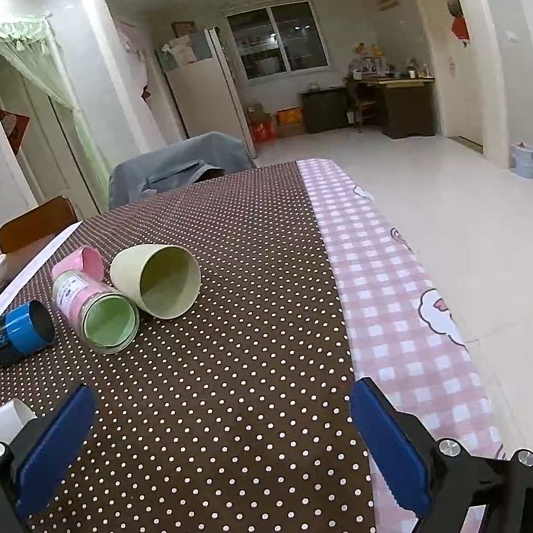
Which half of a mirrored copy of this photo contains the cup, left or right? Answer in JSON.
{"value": "right"}
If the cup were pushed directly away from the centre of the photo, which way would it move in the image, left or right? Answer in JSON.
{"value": "left"}
